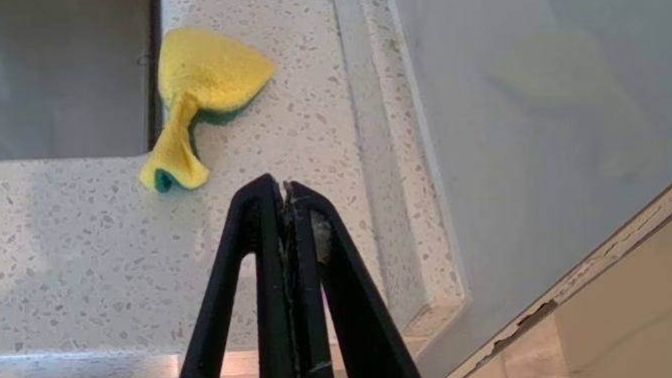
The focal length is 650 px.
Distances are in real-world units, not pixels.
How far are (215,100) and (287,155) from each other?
40mm

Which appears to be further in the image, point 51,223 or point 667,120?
point 51,223

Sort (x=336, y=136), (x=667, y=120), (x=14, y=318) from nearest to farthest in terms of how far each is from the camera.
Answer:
1. (x=667, y=120)
2. (x=14, y=318)
3. (x=336, y=136)

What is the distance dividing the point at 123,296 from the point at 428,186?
11.9 centimetres

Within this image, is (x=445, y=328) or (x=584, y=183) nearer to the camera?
(x=584, y=183)

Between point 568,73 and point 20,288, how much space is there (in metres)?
0.187

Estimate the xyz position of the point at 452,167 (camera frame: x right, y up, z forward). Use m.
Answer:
(0.039, 0.007, 0.237)

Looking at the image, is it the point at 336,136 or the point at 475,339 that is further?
the point at 336,136

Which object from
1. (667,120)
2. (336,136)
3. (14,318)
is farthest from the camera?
(336,136)

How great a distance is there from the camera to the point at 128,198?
0.248m

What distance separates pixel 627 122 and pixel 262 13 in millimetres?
226

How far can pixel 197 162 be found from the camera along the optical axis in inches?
10.06

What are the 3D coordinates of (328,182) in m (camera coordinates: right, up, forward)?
(-0.004, 0.003, 0.284)

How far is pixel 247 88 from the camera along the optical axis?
0.950 feet

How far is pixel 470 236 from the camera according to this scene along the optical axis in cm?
22.5

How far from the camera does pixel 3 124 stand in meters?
0.550

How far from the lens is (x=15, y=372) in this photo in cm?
20.9

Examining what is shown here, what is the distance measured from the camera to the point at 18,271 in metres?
0.219

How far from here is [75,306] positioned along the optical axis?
216mm

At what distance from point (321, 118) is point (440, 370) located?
0.125 meters

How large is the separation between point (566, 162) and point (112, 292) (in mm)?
152

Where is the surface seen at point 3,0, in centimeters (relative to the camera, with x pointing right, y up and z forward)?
(-33.5, 19.2, 61.2)

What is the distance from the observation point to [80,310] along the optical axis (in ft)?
0.707
